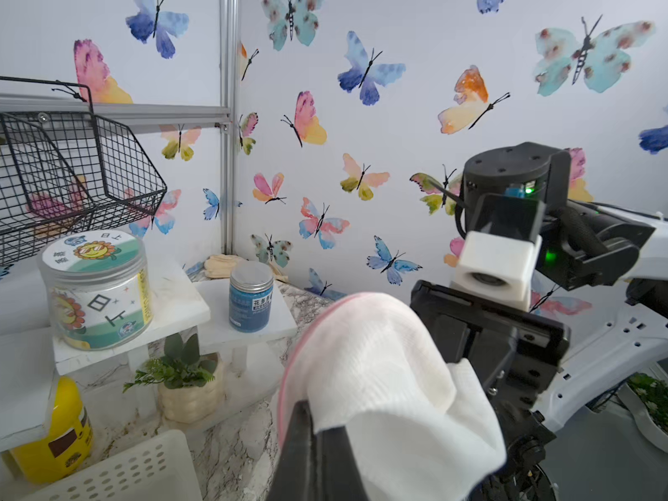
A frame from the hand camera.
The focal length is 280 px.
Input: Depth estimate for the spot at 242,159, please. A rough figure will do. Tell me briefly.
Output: Roughly 773 millimetres.
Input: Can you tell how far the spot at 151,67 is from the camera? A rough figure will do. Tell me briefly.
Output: Looks like 513 millimetres.
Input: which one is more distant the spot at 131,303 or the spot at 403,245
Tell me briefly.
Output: Farther: the spot at 403,245
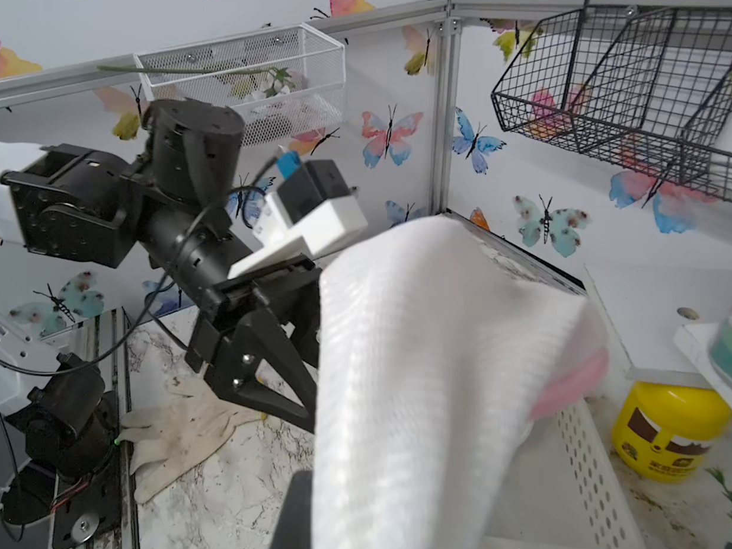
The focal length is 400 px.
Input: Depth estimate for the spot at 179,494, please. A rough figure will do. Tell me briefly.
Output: Roughly 459 millimetres.
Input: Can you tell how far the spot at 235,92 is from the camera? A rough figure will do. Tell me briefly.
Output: Looks like 576 millimetres.
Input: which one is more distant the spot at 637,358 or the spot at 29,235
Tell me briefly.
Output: Farther: the spot at 637,358
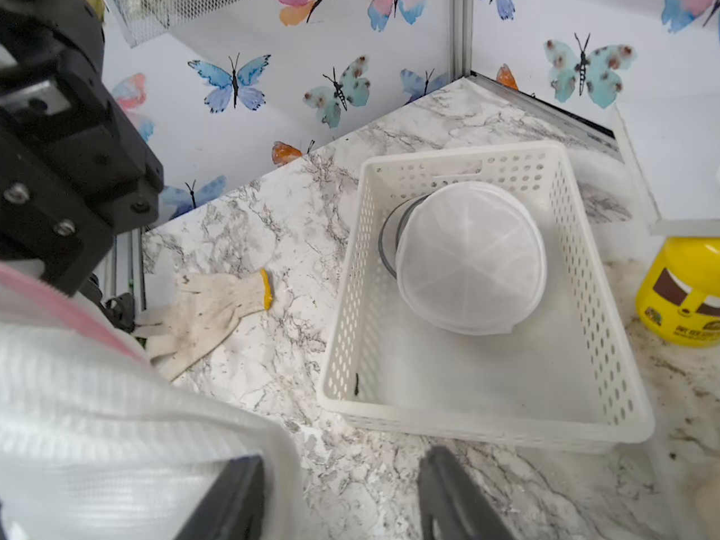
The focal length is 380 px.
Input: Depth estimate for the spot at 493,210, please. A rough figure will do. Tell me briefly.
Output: Roughly 424 millimetres.
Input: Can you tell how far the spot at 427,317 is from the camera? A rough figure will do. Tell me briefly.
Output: Looks like 426 millimetres.
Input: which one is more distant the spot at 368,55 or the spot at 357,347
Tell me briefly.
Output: Farther: the spot at 368,55
